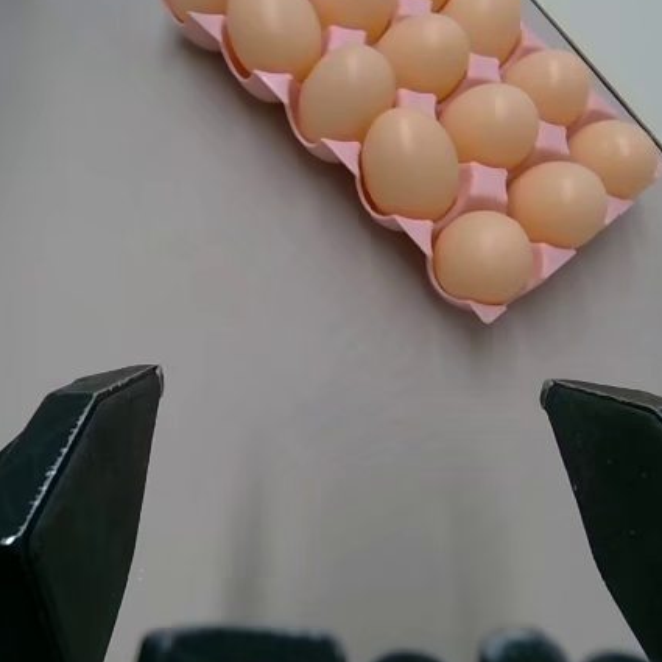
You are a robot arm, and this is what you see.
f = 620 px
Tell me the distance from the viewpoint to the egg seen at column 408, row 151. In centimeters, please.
Approximately 24.2 cm.
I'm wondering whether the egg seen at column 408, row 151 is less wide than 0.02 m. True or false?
False.
